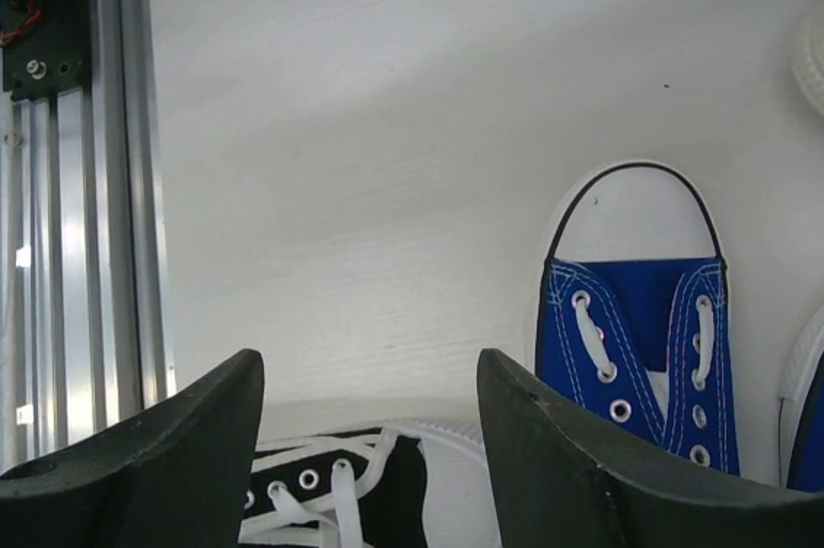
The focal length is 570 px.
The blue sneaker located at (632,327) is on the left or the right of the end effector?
Right.

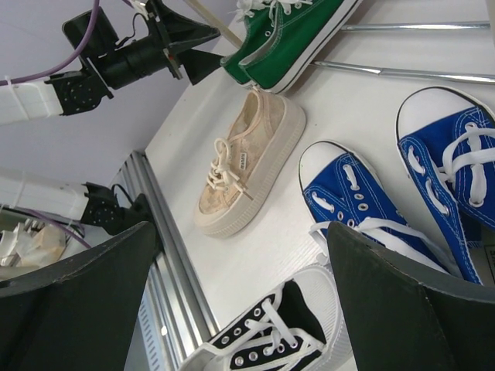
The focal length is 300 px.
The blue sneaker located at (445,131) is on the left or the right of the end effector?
Right.

